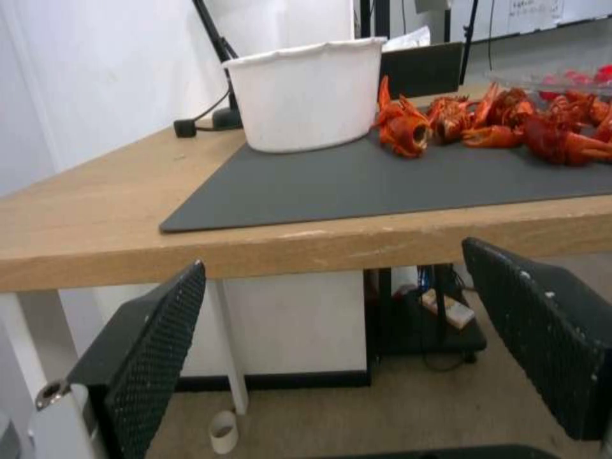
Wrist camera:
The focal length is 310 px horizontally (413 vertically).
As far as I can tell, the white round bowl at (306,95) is 34.2cm from the camera.
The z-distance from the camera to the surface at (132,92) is 81.2cm.
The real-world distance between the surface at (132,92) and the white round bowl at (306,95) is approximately 67.7cm.
